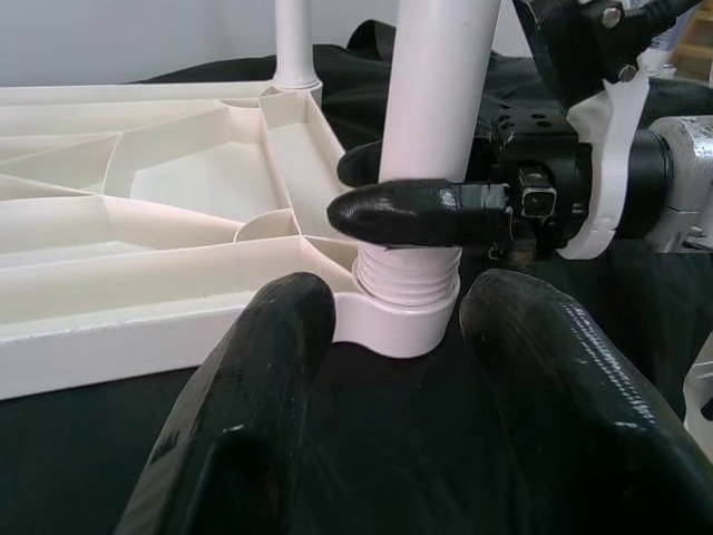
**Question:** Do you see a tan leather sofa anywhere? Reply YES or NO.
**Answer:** NO

**Question:** Point to a corner socket, then give the depth in cm.
**Answer:** (x=399, y=319), 20.7 centimetres

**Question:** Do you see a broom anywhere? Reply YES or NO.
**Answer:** NO

